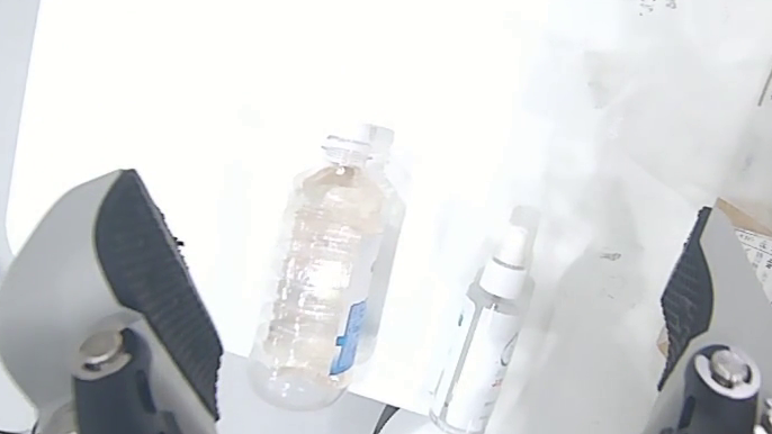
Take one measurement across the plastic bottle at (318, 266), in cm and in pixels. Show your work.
Real size ≈ 6.7 cm
Opposite edges: (278, 256), (369, 279)
Size in pixels = √((369 - 278)² + (279 - 256)²) = 94 px
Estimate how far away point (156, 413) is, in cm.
8.2
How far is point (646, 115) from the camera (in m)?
0.341
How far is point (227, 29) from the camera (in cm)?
36.2
